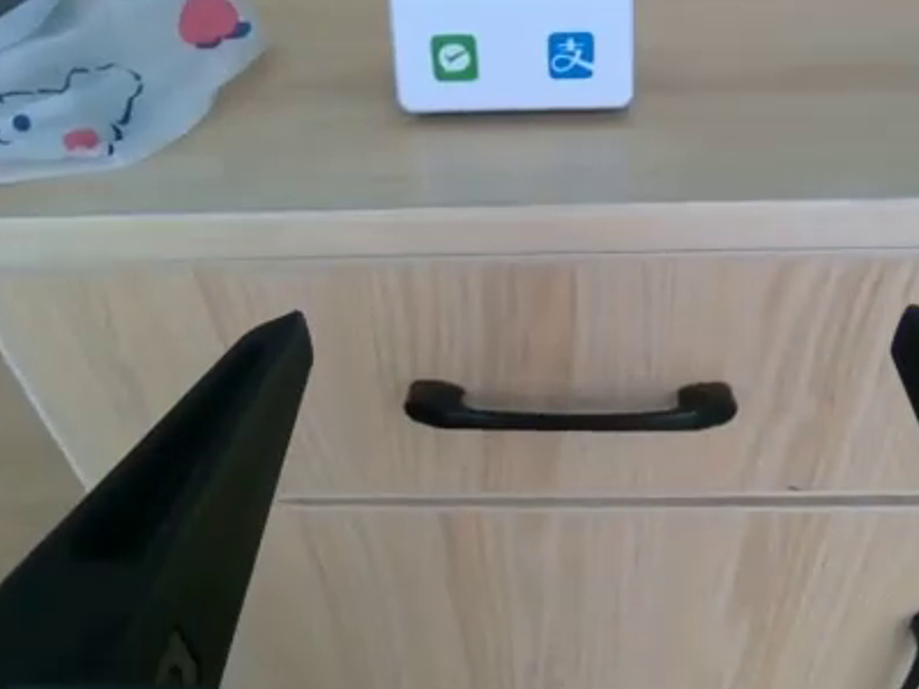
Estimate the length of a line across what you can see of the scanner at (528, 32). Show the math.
Actual size ≈ 9.4 cm
Edges: (392, 32), (634, 32)
Size in pixels = 634 - 392 = 242 px
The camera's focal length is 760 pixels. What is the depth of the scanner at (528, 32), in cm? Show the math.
Distance = focal length × actual size / size in pixels = 760 × 9.4 / 242 = 29.5 cm
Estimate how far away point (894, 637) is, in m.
0.45
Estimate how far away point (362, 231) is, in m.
0.26
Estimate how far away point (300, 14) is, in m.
0.43
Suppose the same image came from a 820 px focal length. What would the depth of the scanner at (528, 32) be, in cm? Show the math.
Distance = focal length × actual size / size in pixels = 820 × 9.4 / 242 = 31.9 cm
